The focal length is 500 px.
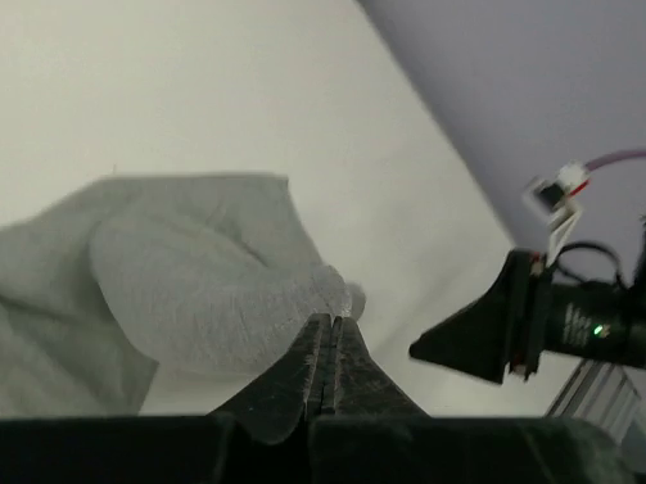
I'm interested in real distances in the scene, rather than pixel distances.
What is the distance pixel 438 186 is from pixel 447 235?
7.7cm

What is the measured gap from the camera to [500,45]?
68.3 cm

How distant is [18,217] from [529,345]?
421 mm

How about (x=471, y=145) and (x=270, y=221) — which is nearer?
(x=270, y=221)

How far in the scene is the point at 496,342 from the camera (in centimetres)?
37.0

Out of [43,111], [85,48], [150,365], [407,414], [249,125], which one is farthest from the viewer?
[249,125]

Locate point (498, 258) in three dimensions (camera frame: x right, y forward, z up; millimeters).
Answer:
(258, 721, -25)

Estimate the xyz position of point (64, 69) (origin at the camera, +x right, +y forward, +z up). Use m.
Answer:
(-0.246, 0.501, 0.164)

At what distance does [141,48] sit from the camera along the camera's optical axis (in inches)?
21.84

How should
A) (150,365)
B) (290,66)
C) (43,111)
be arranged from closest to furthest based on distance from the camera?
(150,365) → (43,111) → (290,66)

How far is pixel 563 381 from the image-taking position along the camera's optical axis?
0.693 m

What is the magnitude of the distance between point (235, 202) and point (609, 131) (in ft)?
1.567

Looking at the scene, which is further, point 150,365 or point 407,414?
point 150,365

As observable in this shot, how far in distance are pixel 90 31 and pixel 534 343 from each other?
0.515m

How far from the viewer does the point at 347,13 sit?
762 mm

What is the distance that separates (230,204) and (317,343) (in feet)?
1.420

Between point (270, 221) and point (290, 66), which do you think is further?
point (290, 66)

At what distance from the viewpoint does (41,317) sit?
16.03 inches

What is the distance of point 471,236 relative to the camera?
0.708 metres

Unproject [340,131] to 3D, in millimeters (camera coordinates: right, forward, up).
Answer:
(24, 658, 142)

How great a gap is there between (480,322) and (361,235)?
25.2cm

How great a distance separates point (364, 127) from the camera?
26.85 inches

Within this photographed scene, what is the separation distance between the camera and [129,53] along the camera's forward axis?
0.544 m
